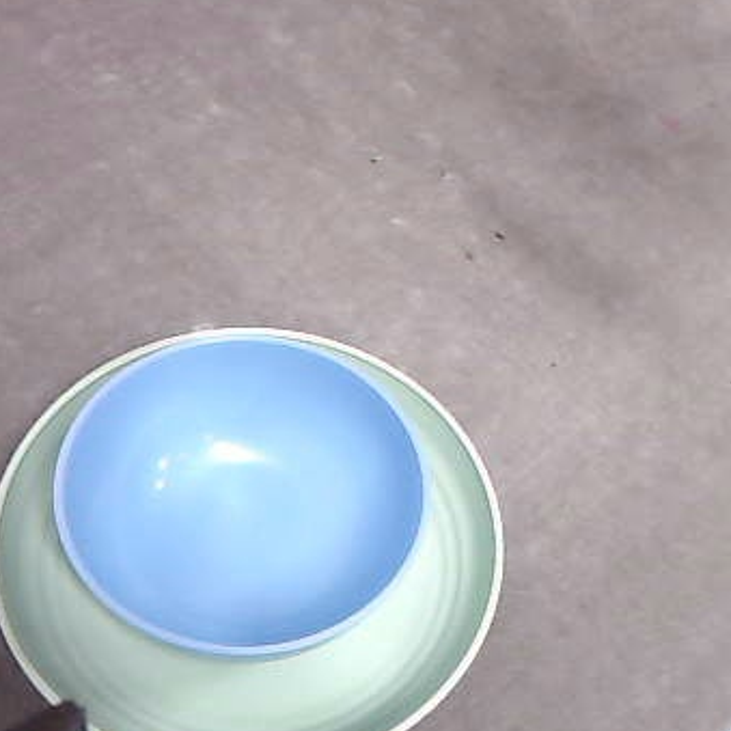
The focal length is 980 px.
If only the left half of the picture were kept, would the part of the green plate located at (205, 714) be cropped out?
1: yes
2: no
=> 2
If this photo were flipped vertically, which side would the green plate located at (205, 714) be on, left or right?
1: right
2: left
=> 2
